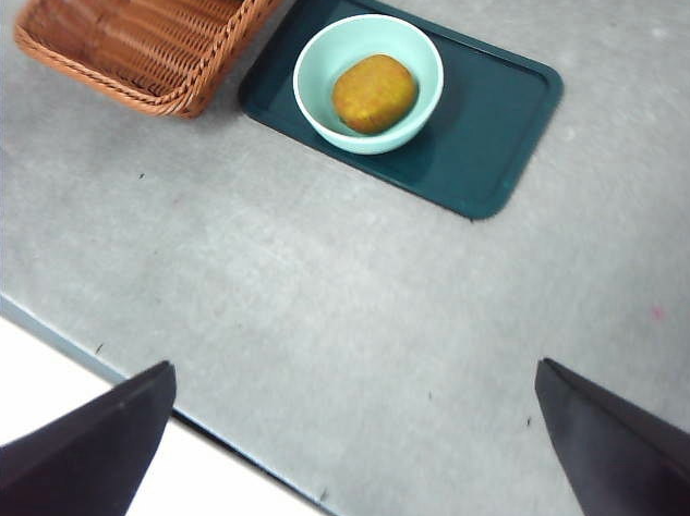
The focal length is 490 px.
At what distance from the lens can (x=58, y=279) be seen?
43.5 cm

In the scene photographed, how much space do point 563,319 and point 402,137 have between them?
0.191 metres

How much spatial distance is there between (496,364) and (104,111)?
425mm

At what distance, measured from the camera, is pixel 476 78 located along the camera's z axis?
44.8 cm

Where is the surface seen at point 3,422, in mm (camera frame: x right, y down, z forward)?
(-277, 134, 405)

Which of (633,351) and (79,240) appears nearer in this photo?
(633,351)

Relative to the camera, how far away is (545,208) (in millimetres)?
412

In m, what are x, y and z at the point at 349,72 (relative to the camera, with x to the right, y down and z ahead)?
(0.004, -0.157, 0.415)

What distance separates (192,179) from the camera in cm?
45.0

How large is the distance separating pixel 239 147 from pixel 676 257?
382 millimetres

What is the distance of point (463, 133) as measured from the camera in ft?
1.424

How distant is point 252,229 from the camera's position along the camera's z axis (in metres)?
0.432

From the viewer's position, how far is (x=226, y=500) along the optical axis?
373 mm

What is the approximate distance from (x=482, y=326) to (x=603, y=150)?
0.188 m

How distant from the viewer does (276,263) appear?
1.380 feet

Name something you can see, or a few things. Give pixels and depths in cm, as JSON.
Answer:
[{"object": "fruit", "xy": [375, 93], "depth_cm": 40.4}, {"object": "tray", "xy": [489, 139], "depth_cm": 43.0}, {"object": "bench", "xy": [324, 315], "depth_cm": 40.4}, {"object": "bowl", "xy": [317, 95], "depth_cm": 42.3}]

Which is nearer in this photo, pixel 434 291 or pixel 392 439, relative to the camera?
pixel 392 439

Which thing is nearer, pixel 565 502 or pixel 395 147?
pixel 565 502
